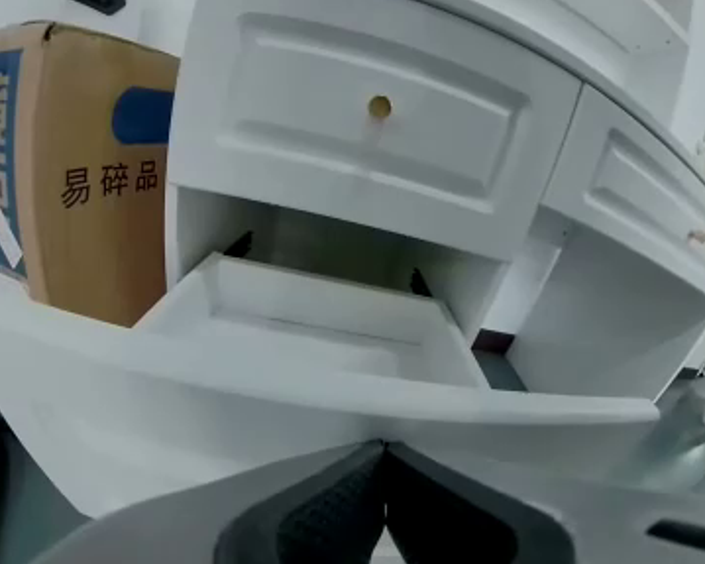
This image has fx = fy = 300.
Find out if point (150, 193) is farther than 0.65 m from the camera No
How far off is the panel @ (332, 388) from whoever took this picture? Close to 0.108 m.
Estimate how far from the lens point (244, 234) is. It's about 0.524 m away.
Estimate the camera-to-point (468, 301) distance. That's 0.384 m.
